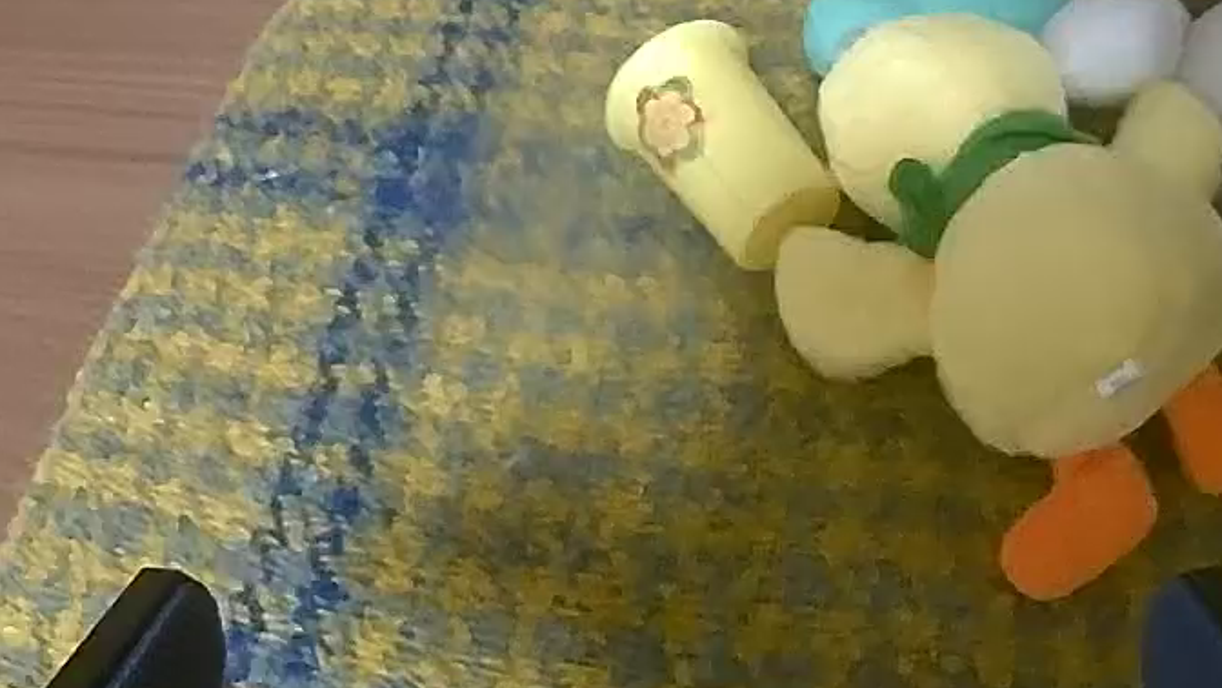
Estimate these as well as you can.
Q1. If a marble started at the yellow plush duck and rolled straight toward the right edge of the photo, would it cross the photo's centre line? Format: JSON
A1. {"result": "no"}

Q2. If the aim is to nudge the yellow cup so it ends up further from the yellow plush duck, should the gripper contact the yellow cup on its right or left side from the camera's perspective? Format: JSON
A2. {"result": "right"}

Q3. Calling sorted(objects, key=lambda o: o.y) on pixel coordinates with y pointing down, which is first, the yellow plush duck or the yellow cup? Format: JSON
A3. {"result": "the yellow cup"}

